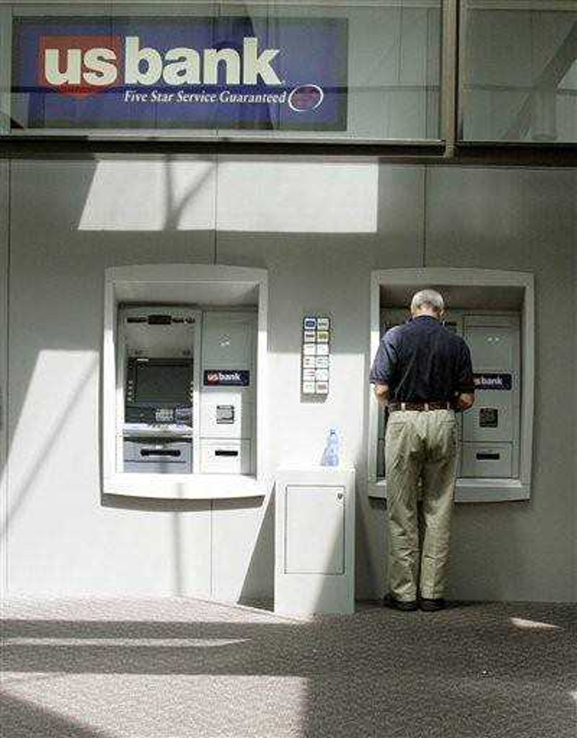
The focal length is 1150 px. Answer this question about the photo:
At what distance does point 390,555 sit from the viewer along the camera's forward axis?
22.5ft

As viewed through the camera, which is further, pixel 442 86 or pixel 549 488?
pixel 549 488

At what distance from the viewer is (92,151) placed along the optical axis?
19.7ft

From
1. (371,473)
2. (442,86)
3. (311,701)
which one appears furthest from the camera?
(371,473)

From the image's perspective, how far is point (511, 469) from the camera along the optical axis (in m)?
7.37

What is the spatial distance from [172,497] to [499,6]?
352cm

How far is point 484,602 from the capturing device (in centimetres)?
720

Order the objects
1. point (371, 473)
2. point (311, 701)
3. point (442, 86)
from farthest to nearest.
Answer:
1. point (371, 473)
2. point (442, 86)
3. point (311, 701)

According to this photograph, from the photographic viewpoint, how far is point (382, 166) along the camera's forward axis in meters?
7.29

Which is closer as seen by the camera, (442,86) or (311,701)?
(311,701)

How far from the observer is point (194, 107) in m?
6.32

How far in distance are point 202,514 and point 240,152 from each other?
2.48m

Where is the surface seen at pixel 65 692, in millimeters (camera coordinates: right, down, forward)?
(-982, 1422, 5051)

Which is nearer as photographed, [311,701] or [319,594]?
[311,701]

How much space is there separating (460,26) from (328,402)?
2.52 meters

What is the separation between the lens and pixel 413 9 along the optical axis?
6.34 meters

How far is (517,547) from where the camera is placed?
727 centimetres

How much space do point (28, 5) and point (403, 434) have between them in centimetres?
328

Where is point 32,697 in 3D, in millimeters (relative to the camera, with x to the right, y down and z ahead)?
(-1108, 1420, 4969)

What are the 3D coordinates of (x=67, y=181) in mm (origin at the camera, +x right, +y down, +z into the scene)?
(-1412, -1200, 7328)

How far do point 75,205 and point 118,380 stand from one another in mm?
1154

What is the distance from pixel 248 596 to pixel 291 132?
2960 mm

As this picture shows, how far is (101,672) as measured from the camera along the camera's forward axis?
212 inches
